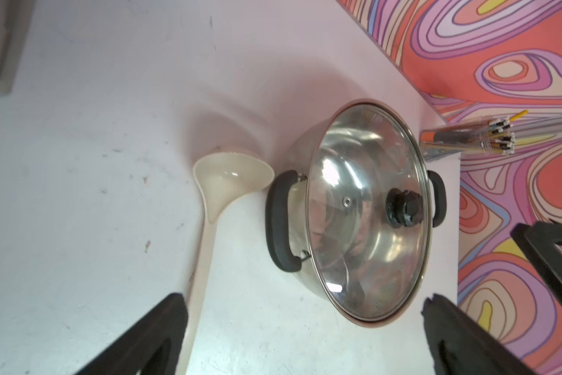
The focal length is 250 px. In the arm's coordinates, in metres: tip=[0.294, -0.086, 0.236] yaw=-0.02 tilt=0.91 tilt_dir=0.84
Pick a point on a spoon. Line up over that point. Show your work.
Spoon: at (231, 174)
Where the gripper would land: (170, 249)
Gap right in the picture ≈ 0.058 m
Gap up in the picture ≈ 0.079 m
Picture right, in the arm's axes = (cos(yaw), sin(yaw)) = (cos(-0.02), sin(-0.02)) = (1.000, -0.020)
Picture up, in the arm's axes = (-sin(yaw), cos(yaw)) = (0.020, 1.000)
Move = gap right × picture right + gap up × picture up = 0.058 × (1.000, -0.020) + 0.079 × (0.020, 1.000) = (0.060, 0.078) m
New position = tip + move = (0.294, -0.086) + (0.060, 0.078) = (0.354, -0.008) m
Distance to move = √(0.060² + 0.078²) = 0.098 m
Lined up before moving (within 0.02 m)? 0.098 ≥ 0.02, so no
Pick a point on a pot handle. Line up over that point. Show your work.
Pot handle: at (288, 262)
Where the gripper would land: (170, 249)
Gap right in the picture ≈ 0.065 m
Gap up in the picture ≈ -0.004 m
Picture right, in the arm's axes = (cos(yaw), sin(yaw)) = (cos(-0.02), sin(-0.02)) = (1.000, -0.020)
Picture up, in the arm's axes = (-sin(yaw), cos(yaw)) = (0.020, 1.000)
Move = gap right × picture right + gap up × picture up = 0.065 × (1.000, -0.020) + (-0.004) × (0.020, 1.000) = (0.065, -0.005) m
New position = tip + move = (0.294, -0.086) + (0.065, -0.005) = (0.359, -0.091) m
Distance to move = √(0.065² + (-0.005)²) = 0.065 m
Lined up before moving (within 0.02 m)? 0.065 ≥ 0.02, so no
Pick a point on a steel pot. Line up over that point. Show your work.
Steel pot: at (350, 217)
Where the gripper would land: (170, 249)
Gap right in the picture ≈ 0.283 m
Gap up in the picture ≈ 0.029 m
Picture right, in the arm's axes = (cos(yaw), sin(yaw)) = (cos(-0.02), sin(-0.02)) = (1.000, -0.020)
Picture up, in the arm's axes = (-sin(yaw), cos(yaw)) = (0.020, 1.000)
Move = gap right × picture right + gap up × picture up = 0.283 × (1.000, -0.020) + 0.029 × (0.020, 1.000) = (0.284, 0.023) m
New position = tip + move = (0.294, -0.086) + (0.284, 0.023) = (0.578, -0.063) m
Distance to move = √(0.284² + 0.023²) = 0.285 m
Lined up before moving (within 0.02 m)? 0.285 ≥ 0.02, so no
